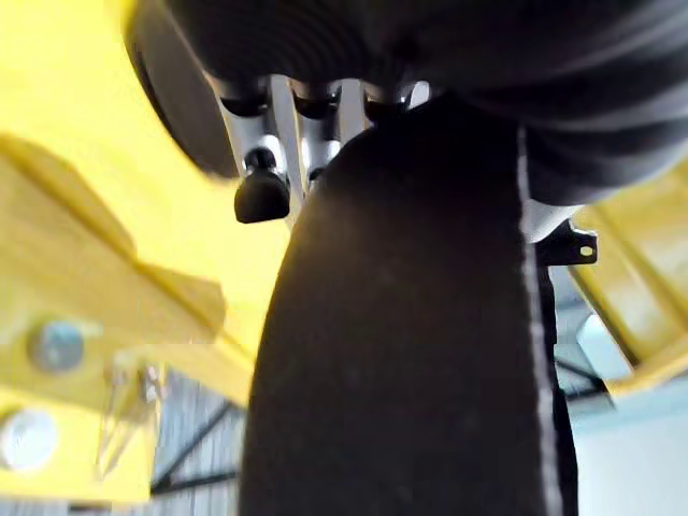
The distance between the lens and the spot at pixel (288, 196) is 5 inches.
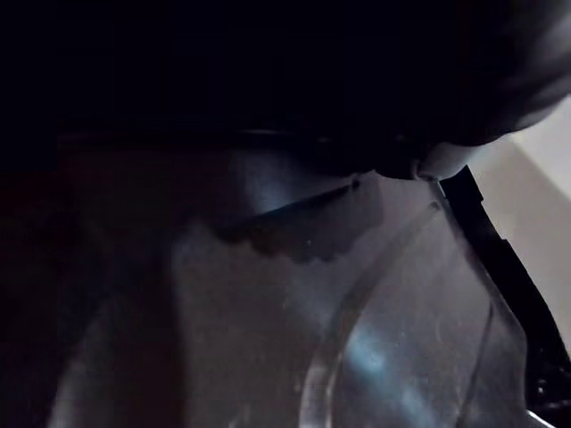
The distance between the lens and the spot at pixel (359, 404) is 4 inches.
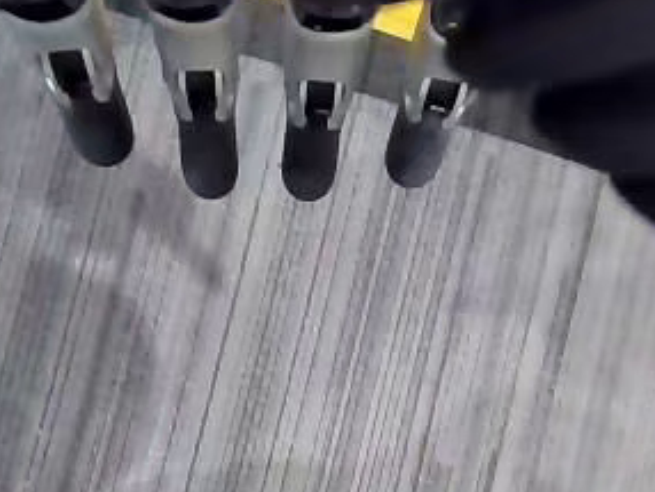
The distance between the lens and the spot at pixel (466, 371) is 25 inches.
